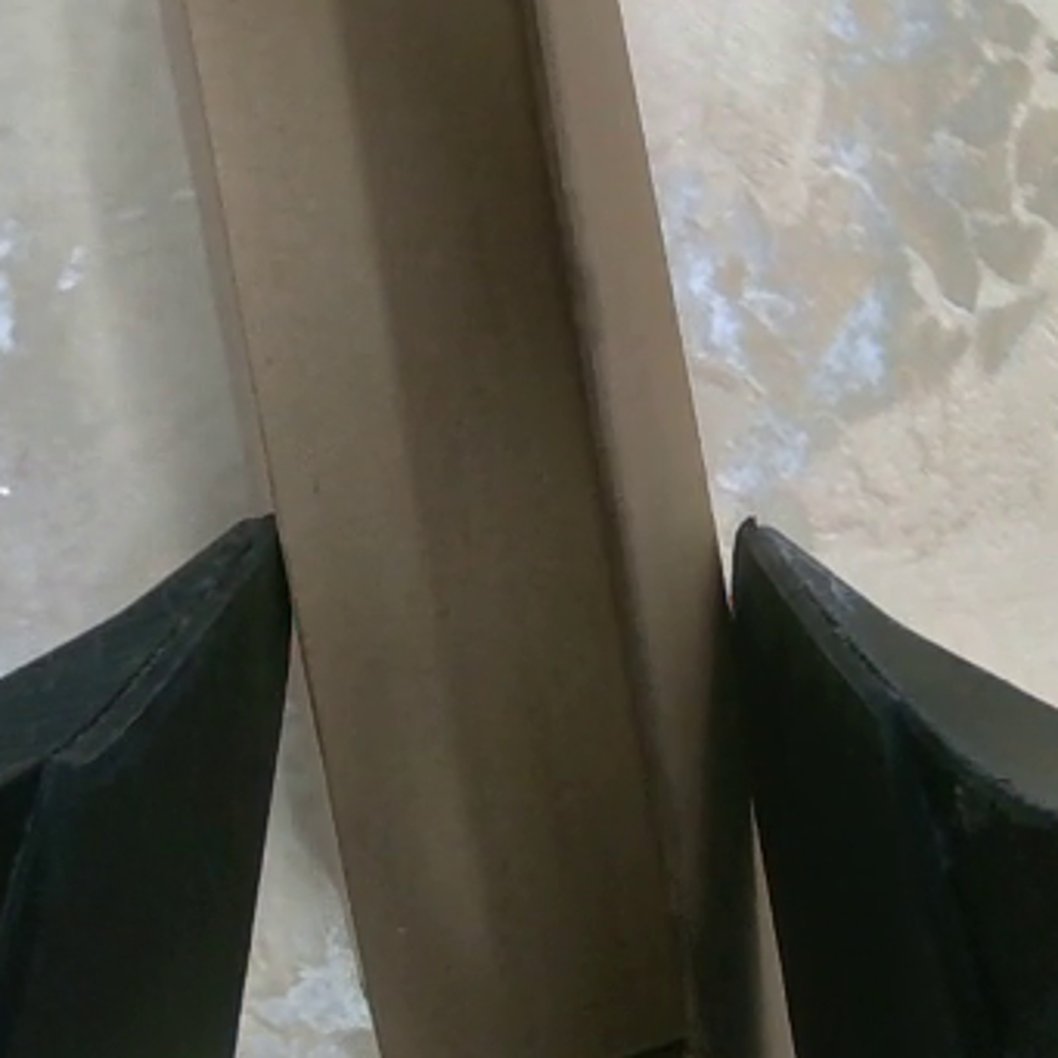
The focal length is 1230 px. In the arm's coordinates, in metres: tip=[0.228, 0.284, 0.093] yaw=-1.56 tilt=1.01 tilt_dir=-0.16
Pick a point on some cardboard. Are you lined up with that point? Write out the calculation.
Cardboard: at (482, 451)
Going straight down, the gripper lands at: (512, 547)
Offset right in the image ≈ -0.008 m
Offset up in the image ≈ 0.010 m
Image right, in the arm's axes = (cos(yaw), sin(yaw)) = (cos(-1.56), sin(-1.56)) = (0.011, -1.000)
Image up, in the arm's axes = (-sin(yaw), cos(yaw)) = (1.000, 0.011)
Move = offset right · image right + offset up · image up = -0.008 · (0.011, -1.000) + 0.010 · (1.000, 0.011) = (0.010, 0.008) m
Target = tip + move = (0.228, 0.284) + (0.010, 0.008) = (0.238, 0.292) m
Distance to move = √(0.010² + 0.008²) = 0.013 m
Lined up (within 0.02 m)? 0.013 < 0.02, so yes
